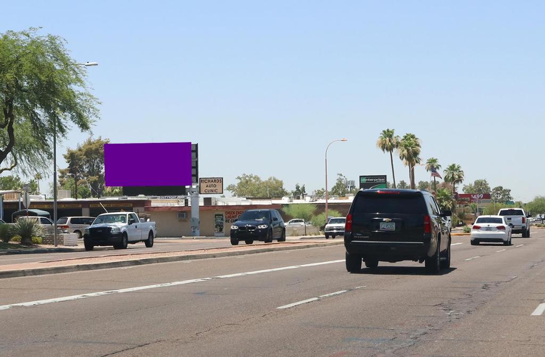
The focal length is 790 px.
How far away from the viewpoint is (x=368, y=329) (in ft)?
34.8

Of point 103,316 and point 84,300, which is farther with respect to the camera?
point 84,300

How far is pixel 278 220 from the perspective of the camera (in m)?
41.9

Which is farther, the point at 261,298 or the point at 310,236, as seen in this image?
the point at 310,236

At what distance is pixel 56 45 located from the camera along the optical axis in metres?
40.7

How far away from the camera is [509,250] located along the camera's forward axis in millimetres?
34219

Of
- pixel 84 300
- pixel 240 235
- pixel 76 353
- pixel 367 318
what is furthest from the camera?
pixel 240 235

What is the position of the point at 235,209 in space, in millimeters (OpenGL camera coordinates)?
(-3531, -2998, -75062)

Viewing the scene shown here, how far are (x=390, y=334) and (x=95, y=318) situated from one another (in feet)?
14.5

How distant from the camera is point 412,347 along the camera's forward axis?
9219 mm

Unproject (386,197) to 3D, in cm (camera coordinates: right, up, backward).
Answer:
(275, -45, -1905)

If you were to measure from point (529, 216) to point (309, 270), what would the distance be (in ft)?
120

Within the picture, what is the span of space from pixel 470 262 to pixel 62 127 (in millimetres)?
24612

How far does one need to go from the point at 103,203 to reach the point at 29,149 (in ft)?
106

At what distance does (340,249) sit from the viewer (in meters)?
35.0

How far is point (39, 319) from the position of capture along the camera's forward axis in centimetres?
1155

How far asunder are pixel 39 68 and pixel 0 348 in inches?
1270

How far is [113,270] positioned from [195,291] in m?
6.44

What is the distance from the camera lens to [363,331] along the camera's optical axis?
10.4 metres

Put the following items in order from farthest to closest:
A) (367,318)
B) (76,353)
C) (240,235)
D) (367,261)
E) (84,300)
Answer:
1. (240,235)
2. (367,261)
3. (84,300)
4. (367,318)
5. (76,353)

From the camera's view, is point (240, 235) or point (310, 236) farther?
point (310, 236)

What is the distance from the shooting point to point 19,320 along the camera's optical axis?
11.5 m

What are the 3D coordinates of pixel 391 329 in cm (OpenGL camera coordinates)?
(160, -203, -1055)
